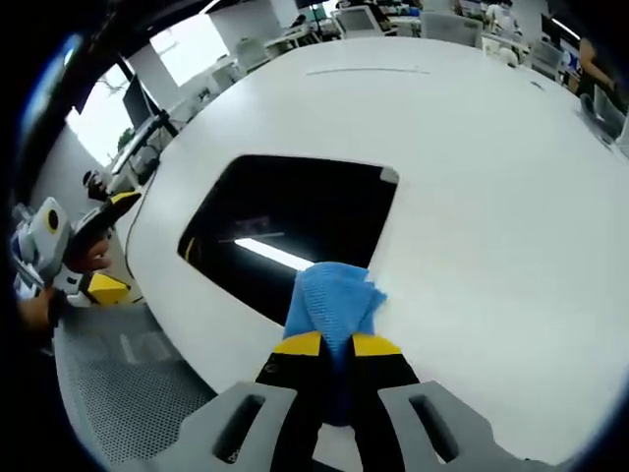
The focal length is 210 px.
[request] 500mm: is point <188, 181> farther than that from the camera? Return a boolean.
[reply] False
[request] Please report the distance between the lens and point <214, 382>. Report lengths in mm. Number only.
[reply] 132
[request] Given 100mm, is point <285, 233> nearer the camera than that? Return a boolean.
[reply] False
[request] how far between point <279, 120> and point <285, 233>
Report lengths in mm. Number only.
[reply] 224
